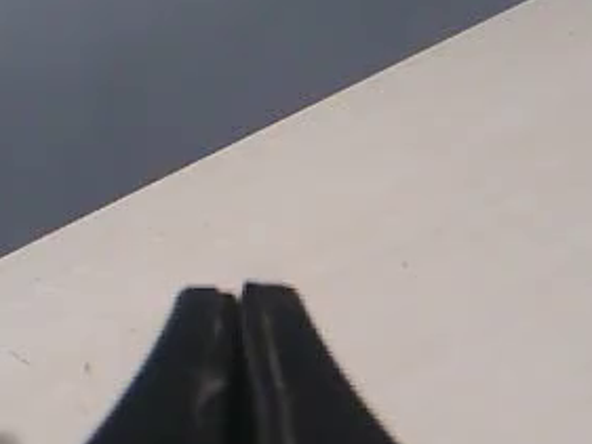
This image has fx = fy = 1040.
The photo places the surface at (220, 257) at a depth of 598 mm.
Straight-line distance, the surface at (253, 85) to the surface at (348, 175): 389 mm.
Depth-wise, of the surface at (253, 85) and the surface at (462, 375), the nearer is the surface at (462, 375).
